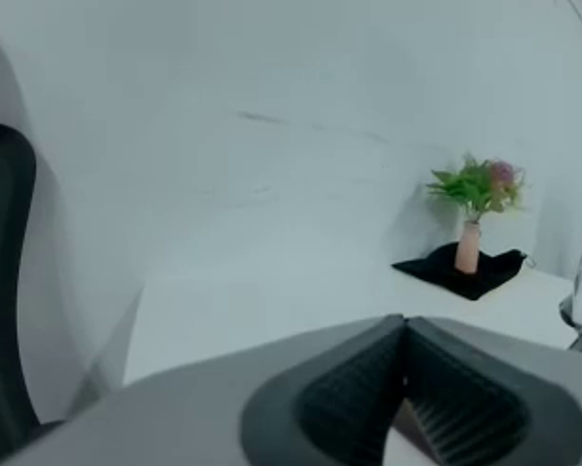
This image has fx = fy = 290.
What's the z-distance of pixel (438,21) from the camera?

57 cm

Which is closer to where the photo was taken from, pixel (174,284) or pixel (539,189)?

pixel (174,284)

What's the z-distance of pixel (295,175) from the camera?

58 cm

